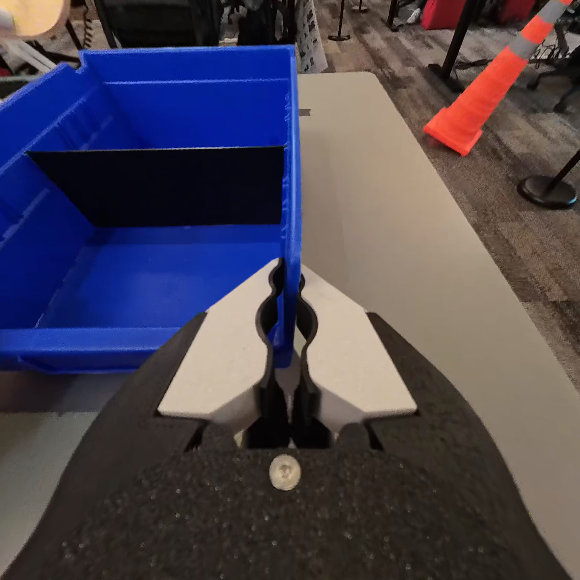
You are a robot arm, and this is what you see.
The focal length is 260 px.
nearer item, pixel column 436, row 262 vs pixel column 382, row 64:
pixel column 436, row 262
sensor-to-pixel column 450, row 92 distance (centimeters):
205
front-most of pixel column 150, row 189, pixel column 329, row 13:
pixel column 150, row 189
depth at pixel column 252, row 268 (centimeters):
22
